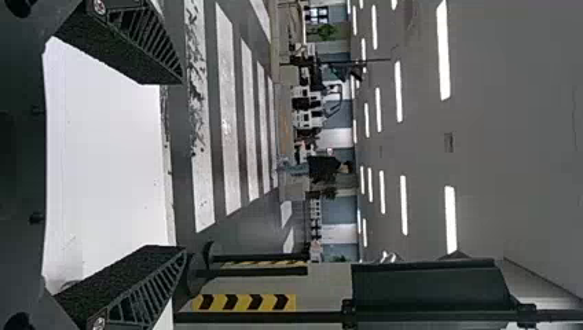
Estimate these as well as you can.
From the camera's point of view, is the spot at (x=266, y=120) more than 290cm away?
Yes.

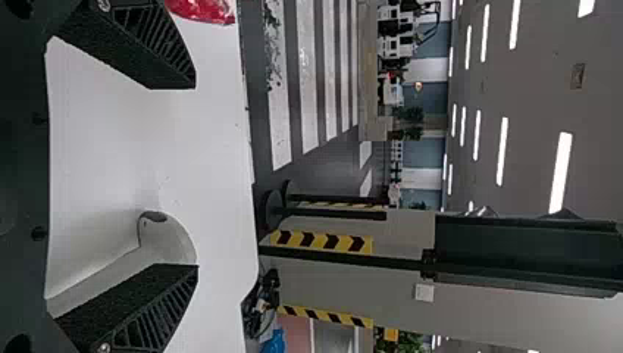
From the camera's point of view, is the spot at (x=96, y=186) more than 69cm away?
No.

